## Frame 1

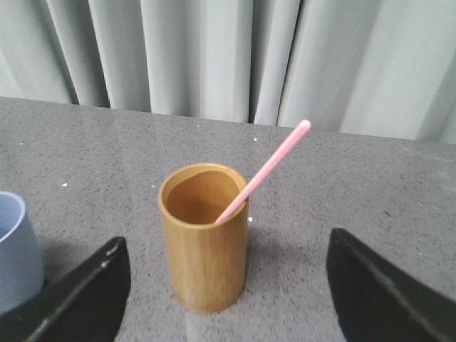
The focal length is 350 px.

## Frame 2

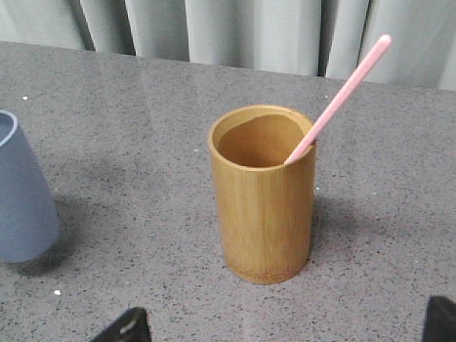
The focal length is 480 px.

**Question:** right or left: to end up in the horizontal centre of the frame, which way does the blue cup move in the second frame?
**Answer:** right

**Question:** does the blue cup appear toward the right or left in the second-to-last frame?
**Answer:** left

